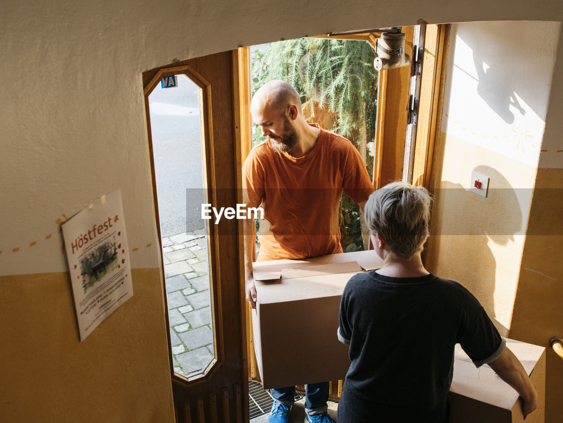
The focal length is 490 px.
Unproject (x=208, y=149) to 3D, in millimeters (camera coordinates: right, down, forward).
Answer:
(-299, -255, 2010)

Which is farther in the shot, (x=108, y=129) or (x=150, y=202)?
(x=150, y=202)

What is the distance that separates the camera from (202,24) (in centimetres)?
137

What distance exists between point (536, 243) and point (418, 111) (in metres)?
0.87

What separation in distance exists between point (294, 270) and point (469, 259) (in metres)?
0.87

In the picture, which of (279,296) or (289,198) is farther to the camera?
(289,198)

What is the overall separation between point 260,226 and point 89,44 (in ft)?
5.55

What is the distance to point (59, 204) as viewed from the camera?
1.19m

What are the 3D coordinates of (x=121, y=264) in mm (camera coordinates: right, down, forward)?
(-480, 157, 1474)

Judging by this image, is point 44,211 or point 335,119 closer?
point 44,211

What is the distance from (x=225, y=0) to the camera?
138 centimetres

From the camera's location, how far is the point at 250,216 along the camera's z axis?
2299mm

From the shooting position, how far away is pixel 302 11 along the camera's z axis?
4.93ft

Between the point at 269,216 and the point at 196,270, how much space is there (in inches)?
20.5

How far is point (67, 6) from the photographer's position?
3.60 feet

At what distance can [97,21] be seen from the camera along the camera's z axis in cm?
117

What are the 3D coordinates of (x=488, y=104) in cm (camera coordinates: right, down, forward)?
(89, -46, 212)

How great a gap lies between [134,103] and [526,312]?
1824mm

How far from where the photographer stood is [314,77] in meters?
2.61

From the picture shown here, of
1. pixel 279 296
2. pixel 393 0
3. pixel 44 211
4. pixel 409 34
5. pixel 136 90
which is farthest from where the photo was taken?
pixel 409 34

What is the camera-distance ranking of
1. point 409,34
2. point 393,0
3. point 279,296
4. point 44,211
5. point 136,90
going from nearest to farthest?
point 44,211 < point 136,90 < point 393,0 < point 279,296 < point 409,34

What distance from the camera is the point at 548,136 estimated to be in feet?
6.12

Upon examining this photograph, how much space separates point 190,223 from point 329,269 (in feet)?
2.14
